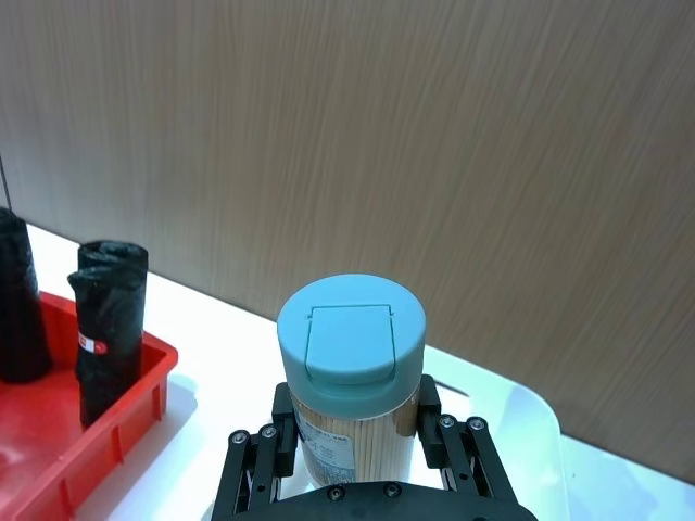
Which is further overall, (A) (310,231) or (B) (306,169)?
(A) (310,231)

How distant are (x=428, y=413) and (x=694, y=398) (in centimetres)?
42.8

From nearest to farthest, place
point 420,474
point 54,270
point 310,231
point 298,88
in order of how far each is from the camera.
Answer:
point 420,474
point 298,88
point 310,231
point 54,270

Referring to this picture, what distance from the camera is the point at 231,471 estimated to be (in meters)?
0.125

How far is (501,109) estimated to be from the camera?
0.357 metres

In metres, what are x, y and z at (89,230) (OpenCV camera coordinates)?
(-0.346, -0.041, 0.575)

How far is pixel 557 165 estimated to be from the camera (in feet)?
1.189

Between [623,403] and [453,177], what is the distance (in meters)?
0.301

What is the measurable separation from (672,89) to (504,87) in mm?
119

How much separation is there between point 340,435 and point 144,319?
44.2cm

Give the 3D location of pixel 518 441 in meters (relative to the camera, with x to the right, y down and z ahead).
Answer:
(0.149, 0.155, 0.365)

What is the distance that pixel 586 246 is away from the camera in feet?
1.262

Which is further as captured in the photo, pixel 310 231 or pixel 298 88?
pixel 310 231

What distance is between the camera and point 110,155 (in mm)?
507

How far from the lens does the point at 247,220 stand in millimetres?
488

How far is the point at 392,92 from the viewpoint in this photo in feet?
1.239

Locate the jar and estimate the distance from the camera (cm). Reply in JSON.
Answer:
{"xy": [350, 375], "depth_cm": 11.1}

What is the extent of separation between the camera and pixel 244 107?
0.427 m
